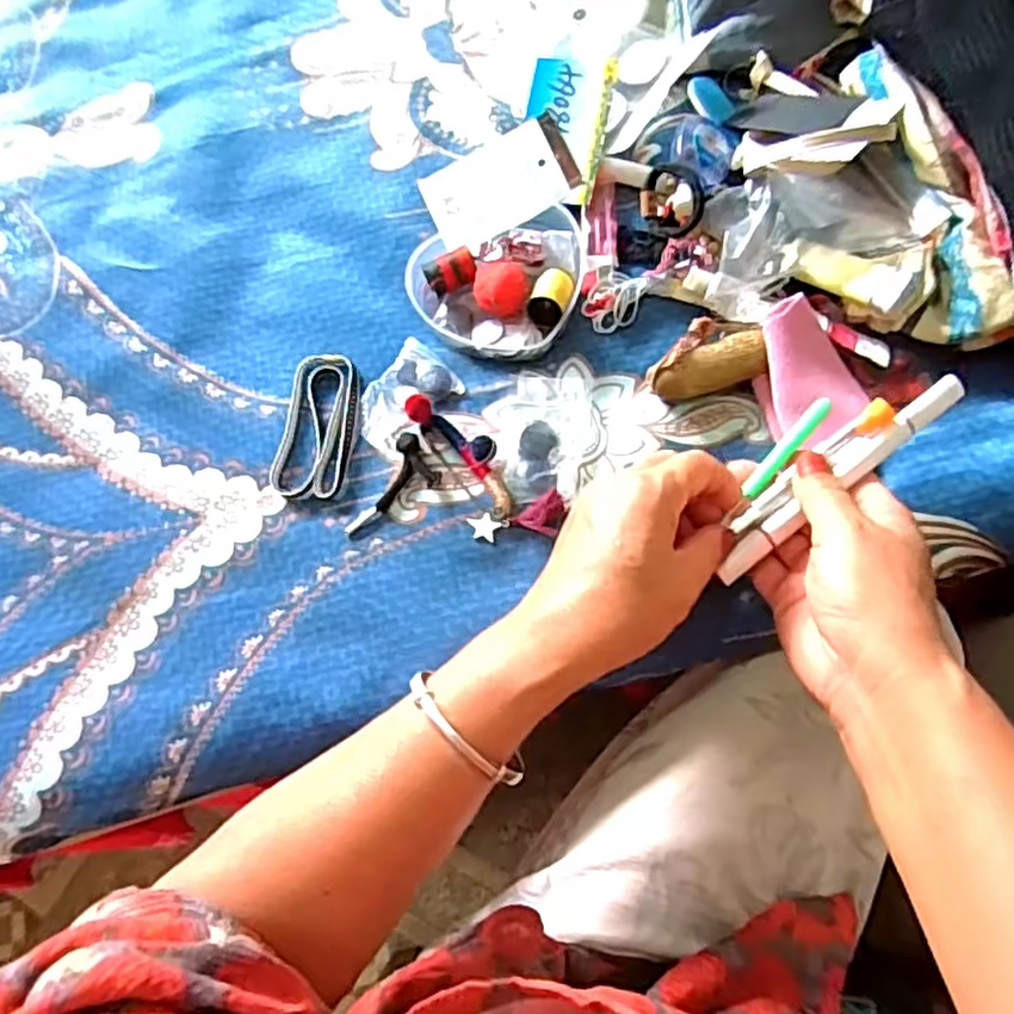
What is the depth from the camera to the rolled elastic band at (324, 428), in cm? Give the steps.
Edges: (338, 354), (300, 501)
True size parallel to the image plane ≈ 8.7 cm
Size in the image = √((338 - 300)² + (501 - 354)²) = 152 px
Focal length ≈ 750 px
Depth = focal length · true size / size in the image = 750 · 8.7 / 152 = 42.9 cm
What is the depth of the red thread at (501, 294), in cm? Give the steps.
Edges: (501, 260), (501, 321)
True size parallel to the image plane ≈ 3.5 cm
Size in the image = 321 - 260 = 61 px
Depth = focal length · true size / size in the image = 750 · 3.5 / 61 = 43.0 cm
